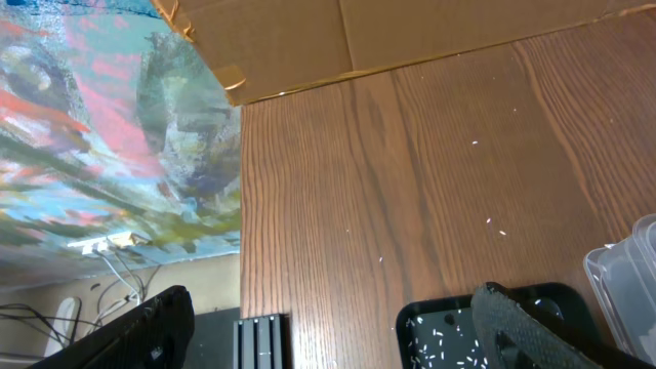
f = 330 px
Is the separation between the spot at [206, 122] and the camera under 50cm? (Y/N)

N

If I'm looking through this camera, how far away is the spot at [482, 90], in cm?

Looks like 49.4cm.

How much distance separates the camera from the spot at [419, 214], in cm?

Approximately 43.3cm.

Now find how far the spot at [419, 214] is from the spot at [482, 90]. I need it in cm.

I'd say 21.9cm.

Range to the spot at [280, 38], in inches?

It's 18.7in away.

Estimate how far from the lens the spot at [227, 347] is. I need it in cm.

112.0cm.

